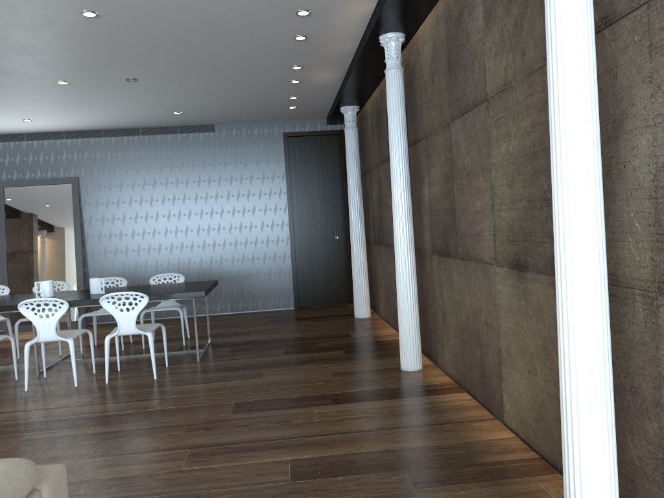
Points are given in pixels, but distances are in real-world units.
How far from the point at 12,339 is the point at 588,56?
5.56 meters

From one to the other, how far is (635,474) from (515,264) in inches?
50.3

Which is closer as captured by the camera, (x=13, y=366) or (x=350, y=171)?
(x=13, y=366)

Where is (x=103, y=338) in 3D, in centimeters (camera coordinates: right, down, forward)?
(-302, 118, 759)

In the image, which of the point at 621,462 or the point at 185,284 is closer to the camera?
the point at 621,462

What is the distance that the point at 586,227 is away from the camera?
6.59ft

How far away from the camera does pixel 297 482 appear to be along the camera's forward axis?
9.74ft

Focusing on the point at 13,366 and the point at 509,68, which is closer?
the point at 509,68

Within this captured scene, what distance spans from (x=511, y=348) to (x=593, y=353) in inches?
53.9

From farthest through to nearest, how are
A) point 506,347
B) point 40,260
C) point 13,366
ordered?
point 40,260 → point 13,366 → point 506,347

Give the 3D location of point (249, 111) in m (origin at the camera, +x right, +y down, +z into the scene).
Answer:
(-1.18, -1.97, 8.20)

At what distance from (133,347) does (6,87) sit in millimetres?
3189

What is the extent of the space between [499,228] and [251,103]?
5.09m

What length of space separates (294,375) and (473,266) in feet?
6.61

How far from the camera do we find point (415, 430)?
3580 millimetres

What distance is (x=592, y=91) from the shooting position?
78.9 inches

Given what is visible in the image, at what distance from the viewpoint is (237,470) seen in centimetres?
316

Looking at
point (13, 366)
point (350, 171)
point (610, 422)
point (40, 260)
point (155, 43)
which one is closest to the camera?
point (610, 422)

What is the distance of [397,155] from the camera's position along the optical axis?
194 inches

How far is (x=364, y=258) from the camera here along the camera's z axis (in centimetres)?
790

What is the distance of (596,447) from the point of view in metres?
2.04

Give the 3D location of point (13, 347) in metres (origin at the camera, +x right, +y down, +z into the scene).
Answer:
(-3.08, 0.96, 5.57)

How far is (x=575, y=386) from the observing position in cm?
206
